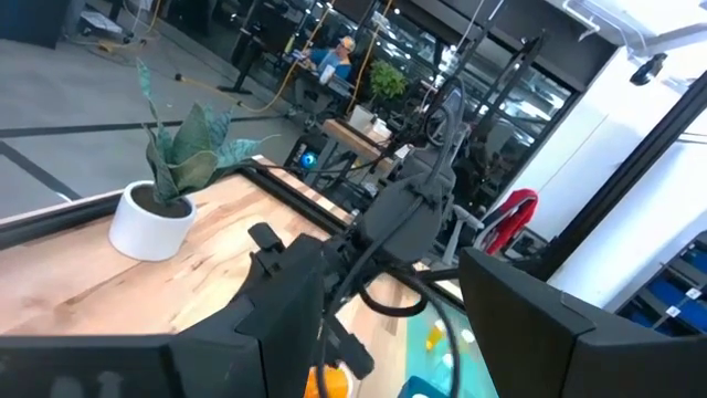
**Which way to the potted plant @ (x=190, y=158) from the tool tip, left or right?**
left

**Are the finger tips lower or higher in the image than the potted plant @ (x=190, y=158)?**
lower

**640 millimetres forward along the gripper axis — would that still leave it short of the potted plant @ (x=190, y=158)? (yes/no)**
no

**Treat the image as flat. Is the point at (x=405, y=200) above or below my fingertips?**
above

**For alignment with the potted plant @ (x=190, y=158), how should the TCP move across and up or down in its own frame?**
211 millimetres left; 41 millimetres down

